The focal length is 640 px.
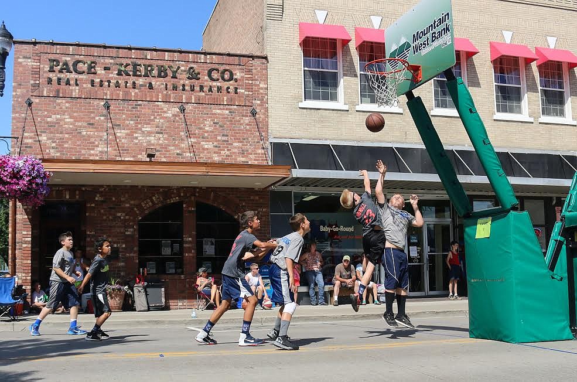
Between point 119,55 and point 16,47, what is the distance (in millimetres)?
2678

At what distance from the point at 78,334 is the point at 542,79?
17480mm

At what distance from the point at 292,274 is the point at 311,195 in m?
10.6

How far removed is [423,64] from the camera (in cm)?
988

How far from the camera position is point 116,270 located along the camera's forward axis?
1725cm

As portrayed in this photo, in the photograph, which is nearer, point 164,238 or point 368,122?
point 368,122

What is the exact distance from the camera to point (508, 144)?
2086 cm

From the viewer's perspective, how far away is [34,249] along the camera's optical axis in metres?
17.2

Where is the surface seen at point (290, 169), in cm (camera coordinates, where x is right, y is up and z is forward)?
(6, 57, 1664)

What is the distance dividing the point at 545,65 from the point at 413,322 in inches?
498

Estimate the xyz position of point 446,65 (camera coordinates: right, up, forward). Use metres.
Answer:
(2.31, 1.83, 9.28)

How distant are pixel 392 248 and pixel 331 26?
37.1ft

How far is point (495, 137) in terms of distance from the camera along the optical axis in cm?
2072

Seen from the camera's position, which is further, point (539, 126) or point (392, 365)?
point (539, 126)

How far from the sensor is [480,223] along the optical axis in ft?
29.4

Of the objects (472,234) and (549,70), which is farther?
(549,70)

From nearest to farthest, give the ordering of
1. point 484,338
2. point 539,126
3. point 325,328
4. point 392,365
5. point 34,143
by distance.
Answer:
point 392,365 → point 484,338 → point 325,328 → point 34,143 → point 539,126

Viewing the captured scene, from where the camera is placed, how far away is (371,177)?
18250 mm

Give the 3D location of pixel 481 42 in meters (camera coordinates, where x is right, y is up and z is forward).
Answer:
(6.39, 4.92, 21.09)

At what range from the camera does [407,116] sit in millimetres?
19953

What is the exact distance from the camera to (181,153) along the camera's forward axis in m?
17.9

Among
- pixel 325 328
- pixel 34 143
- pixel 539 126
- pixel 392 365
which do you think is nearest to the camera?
pixel 392 365

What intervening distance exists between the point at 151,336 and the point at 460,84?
6.68m
